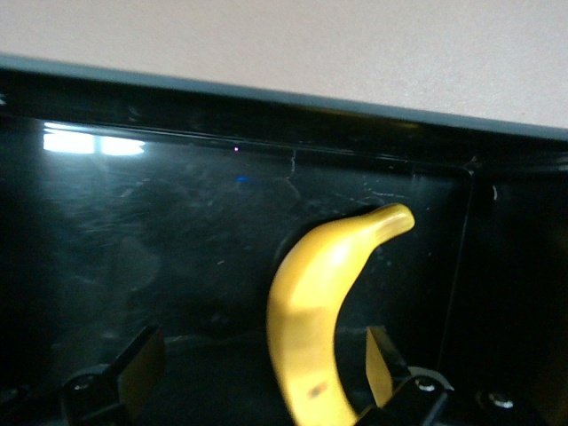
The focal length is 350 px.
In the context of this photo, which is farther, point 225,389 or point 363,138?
point 225,389

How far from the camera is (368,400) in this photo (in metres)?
0.233

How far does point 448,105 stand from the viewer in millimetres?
208

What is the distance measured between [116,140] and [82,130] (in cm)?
1.9

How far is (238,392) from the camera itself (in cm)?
22.3

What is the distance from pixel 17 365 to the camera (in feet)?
0.679

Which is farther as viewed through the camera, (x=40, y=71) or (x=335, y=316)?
(x=335, y=316)

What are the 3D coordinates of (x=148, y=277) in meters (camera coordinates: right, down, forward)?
(-0.083, 0.036, 0.206)

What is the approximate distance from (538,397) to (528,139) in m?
0.131

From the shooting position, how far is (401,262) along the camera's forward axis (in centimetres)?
21.9

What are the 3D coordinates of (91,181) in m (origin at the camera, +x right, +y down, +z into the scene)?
(-0.111, -0.020, 0.194)

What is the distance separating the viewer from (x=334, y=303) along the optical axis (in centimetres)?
18.1

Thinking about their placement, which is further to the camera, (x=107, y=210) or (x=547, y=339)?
(x=107, y=210)

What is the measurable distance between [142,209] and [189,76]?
0.080 meters

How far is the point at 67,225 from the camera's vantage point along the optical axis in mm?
197

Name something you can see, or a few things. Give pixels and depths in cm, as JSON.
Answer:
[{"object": "banana", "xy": [314, 311], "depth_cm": 17.9}]

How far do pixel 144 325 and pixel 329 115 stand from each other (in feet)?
0.563

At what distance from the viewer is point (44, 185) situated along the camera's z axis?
7.57 inches
